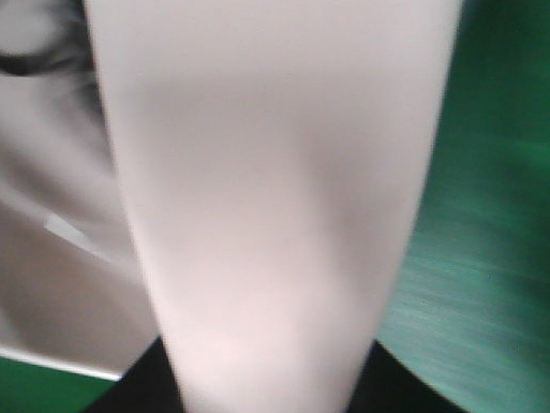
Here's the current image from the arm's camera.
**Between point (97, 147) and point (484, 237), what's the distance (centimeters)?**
14 cm

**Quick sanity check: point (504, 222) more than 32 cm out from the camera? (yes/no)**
no

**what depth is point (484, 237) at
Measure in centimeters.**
17 cm

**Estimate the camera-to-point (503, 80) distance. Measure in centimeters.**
16 cm

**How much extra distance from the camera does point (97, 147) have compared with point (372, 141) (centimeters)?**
12 cm

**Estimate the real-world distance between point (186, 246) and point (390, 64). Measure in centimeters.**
4 cm

